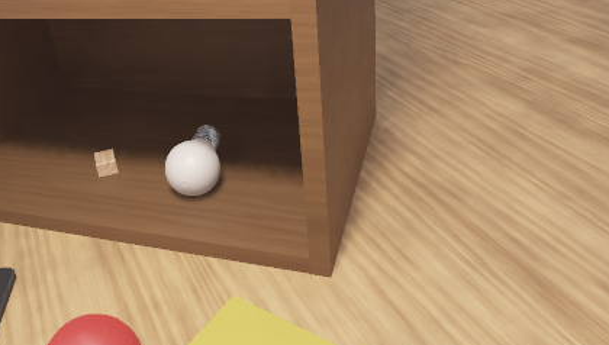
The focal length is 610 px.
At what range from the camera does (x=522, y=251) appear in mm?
519

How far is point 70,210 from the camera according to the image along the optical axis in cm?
55.6

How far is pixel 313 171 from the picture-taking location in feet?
1.460

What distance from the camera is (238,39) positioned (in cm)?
68.0

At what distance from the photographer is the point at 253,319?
1.376 feet

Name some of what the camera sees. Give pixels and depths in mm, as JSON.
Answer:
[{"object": "bulb", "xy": [195, 163], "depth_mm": 535}]

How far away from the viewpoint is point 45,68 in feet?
2.397

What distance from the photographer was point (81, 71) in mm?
757

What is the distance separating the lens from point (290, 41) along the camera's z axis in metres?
0.667
